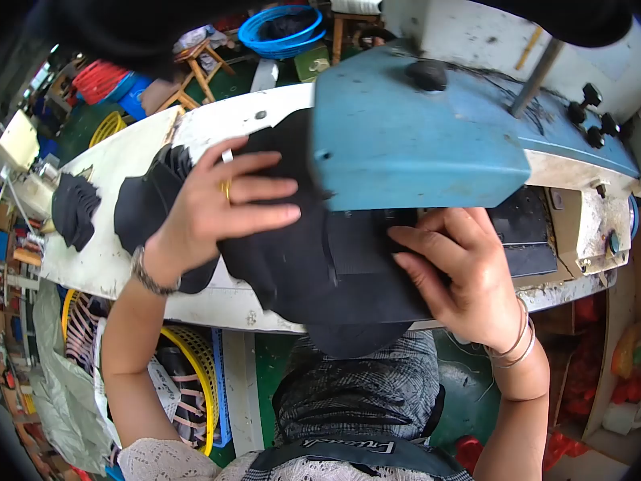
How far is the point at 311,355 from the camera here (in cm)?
45.8

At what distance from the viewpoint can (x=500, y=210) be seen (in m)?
0.188

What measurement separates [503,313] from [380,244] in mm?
118

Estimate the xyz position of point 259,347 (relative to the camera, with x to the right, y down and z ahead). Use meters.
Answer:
(-0.314, 0.543, 1.140)

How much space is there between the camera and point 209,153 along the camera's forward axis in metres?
0.196

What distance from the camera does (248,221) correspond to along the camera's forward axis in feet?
0.606

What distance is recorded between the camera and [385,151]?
95mm

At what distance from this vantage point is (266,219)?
195 mm

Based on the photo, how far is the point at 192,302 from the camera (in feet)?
1.373

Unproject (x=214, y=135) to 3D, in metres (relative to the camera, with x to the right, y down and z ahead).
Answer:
(-0.255, -0.249, 0.510)

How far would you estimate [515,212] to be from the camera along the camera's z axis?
0.185 metres

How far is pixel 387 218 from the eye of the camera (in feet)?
0.686

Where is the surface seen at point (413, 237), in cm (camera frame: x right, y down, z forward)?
(6.7, -0.3, 17.0)
